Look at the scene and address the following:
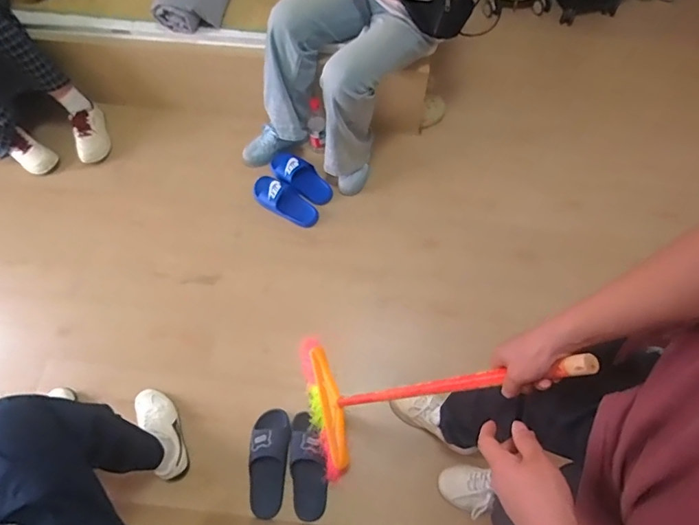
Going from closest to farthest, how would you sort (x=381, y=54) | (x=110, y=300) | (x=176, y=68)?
(x=381, y=54) → (x=110, y=300) → (x=176, y=68)

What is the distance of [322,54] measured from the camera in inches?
62.93

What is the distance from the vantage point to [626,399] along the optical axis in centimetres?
50.0

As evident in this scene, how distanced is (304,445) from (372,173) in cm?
106.3

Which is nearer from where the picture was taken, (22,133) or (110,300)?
(110,300)

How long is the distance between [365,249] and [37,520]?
3.978ft

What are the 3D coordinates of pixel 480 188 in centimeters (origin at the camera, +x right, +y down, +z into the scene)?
(55.8, -31.5, 190.4)

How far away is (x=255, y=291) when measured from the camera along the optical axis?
1623 millimetres

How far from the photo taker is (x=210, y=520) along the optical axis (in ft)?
4.157

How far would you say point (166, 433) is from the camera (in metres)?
1.299

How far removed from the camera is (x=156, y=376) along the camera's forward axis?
151.0 centimetres

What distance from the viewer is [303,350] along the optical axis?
138.6cm

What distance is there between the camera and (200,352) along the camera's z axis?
155.1cm

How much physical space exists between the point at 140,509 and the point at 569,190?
1954 mm

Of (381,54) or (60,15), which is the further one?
(60,15)

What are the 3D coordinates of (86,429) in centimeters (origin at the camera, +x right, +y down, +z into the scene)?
(-56.9, 36.2, 96.8)

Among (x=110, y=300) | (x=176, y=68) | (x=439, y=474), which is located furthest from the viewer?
(x=176, y=68)

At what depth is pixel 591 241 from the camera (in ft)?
6.190

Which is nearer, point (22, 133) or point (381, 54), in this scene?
point (381, 54)

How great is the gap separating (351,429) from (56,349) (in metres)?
1.068

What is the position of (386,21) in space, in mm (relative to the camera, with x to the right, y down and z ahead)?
(117, -754, 1398)

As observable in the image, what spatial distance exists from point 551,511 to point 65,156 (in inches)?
86.04

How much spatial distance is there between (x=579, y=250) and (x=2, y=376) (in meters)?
2.243
